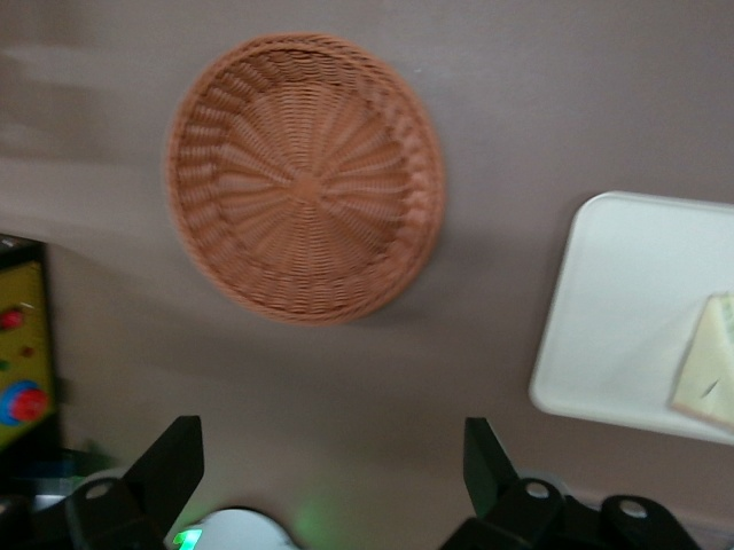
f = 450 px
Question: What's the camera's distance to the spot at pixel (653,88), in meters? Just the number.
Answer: 0.426

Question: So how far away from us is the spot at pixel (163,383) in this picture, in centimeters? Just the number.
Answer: 61.9

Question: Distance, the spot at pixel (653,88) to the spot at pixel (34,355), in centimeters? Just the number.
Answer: 78.7

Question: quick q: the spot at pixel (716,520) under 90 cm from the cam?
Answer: Yes

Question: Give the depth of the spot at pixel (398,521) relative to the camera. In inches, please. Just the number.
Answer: 24.9

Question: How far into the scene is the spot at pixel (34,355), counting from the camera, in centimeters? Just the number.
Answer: 58.5

